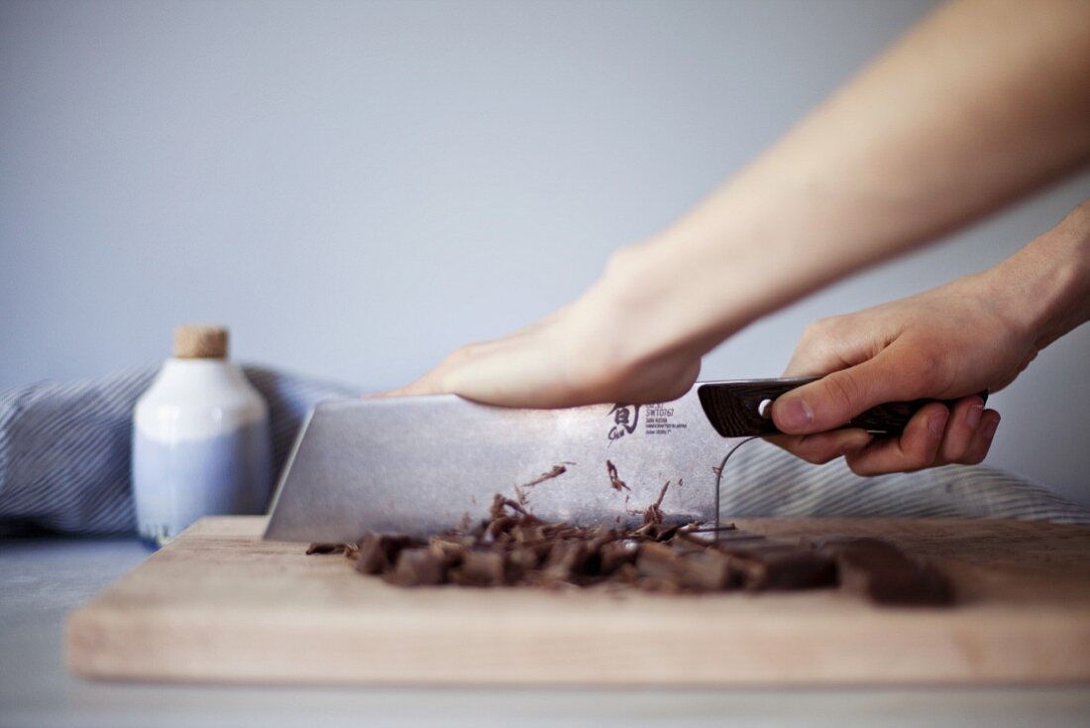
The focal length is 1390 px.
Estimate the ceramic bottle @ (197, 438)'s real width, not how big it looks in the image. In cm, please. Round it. ~7 cm
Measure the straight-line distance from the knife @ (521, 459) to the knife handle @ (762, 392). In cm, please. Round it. ~11 cm
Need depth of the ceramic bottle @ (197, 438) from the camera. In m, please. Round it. ~0.69 m
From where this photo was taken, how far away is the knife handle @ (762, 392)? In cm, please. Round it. ~60 cm
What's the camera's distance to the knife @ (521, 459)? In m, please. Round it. ~0.59 m
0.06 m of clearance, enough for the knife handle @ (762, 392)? Yes
